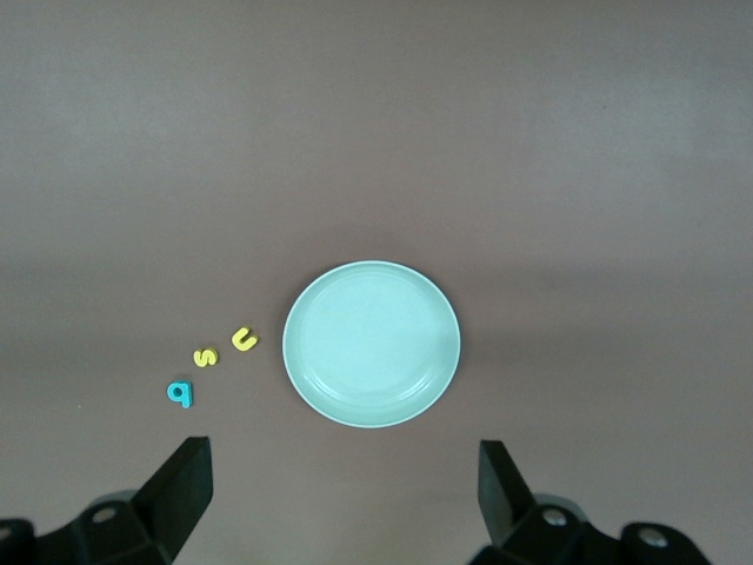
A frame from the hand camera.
Operator: Would the gripper still be short of the green plate at (371, 344) after advancing 80 centimeters in the direction it points?
Robot: nope
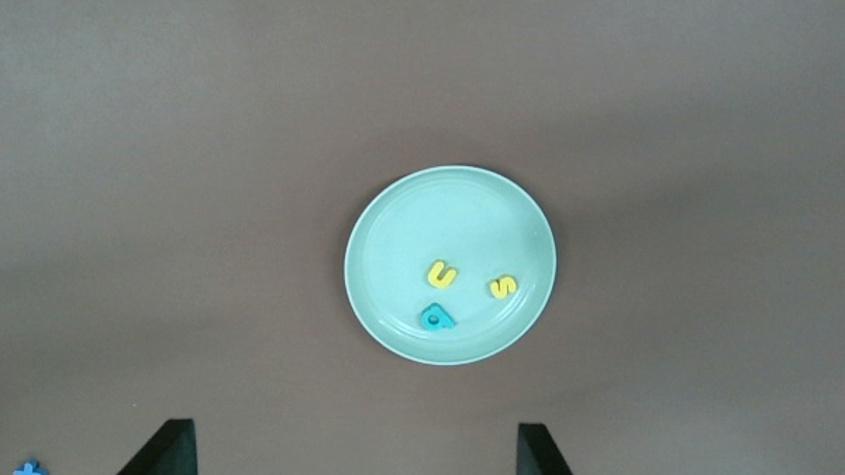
Operator: Would the gripper still be short of the round mint-green plate at (382, 220) after advancing 72 centimeters in the direction it points?
Robot: nope
